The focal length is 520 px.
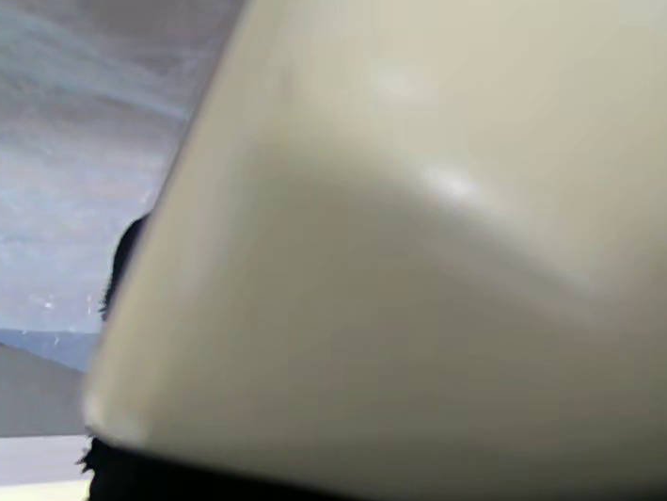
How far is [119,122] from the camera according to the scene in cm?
14.9

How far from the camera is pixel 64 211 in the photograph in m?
0.169

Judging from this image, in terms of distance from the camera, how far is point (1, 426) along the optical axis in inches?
15.62

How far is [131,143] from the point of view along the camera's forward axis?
0.159 meters

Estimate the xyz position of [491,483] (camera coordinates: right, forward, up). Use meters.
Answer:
(0.017, 0.054, -0.025)

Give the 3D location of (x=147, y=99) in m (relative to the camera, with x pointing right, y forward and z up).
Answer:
(-0.049, 0.139, 0.040)

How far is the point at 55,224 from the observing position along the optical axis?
0.588 feet

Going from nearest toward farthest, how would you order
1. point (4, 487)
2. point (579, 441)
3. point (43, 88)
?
1. point (579, 441)
2. point (43, 88)
3. point (4, 487)

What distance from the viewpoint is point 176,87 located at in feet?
0.443

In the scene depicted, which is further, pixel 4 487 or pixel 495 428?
pixel 4 487

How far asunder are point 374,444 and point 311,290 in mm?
18

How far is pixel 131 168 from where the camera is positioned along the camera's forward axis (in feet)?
0.563

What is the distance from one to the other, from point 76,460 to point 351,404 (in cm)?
44.0

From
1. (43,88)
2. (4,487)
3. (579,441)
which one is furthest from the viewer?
(4,487)

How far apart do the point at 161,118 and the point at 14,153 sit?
5.3cm

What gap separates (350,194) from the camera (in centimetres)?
5.4

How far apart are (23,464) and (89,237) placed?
0.977 ft

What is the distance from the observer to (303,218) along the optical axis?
0.055m

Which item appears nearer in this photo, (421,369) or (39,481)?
(421,369)

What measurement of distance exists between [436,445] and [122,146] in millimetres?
139

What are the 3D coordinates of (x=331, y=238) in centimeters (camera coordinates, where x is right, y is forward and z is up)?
(0.0, 5.5, 0.1)

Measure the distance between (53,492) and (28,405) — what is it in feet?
0.222

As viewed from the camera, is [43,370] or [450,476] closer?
[450,476]
